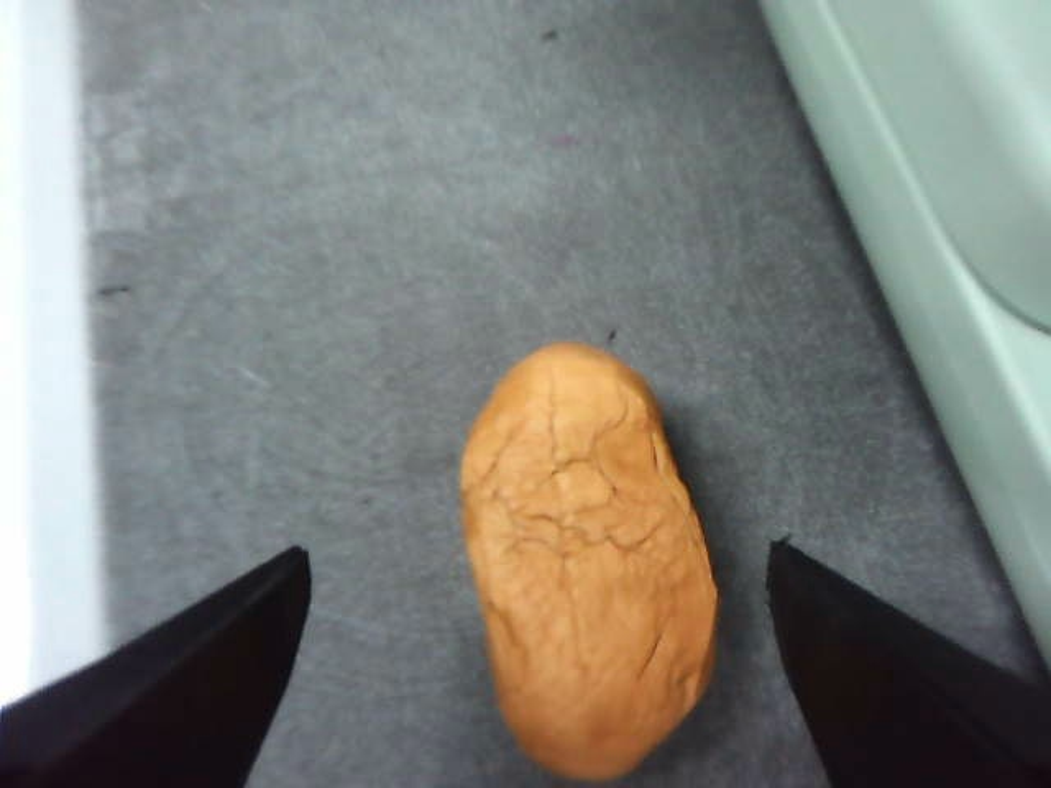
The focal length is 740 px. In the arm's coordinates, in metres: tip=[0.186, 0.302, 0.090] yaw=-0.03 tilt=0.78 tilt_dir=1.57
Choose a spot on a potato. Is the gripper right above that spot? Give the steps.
Potato: at (588, 558)
Where the gripper would land: (544, 590)
Offset right in the image ≈ 0.009 m
Offset up in the image ≈ 0.006 m
Image right, in the arm's axes = (cos(yaw), sin(yaw)) = (cos(-0.03), sin(-0.03)) = (1.000, -0.030)
Image up, in the arm's axes = (-sin(yaw), cos(yaw)) = (0.030, 1.000)
Move = offset right × image right + offset up × image up = 0.009 × (1.000, -0.030) + 0.006 × (0.030, 1.000) = (0.009, 0.006) m
Goal = tip + move = (0.186, 0.302) + (0.009, 0.006) = (0.195, 0.308) m
Distance to move = √(0.009² + 0.006²) = 0.011 m
Lined up (within 0.02 m)? 0.011 < 0.02, so yes
